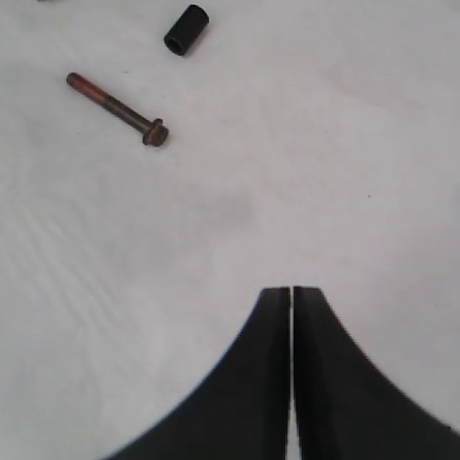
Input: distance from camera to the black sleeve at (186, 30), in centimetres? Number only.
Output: 37.0
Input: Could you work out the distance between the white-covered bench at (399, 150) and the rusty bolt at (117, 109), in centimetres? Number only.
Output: 21.5
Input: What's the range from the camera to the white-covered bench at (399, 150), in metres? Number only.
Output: 0.408
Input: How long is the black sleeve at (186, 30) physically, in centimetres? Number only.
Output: 3.8
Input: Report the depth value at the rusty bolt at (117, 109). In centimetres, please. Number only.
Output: 34.5
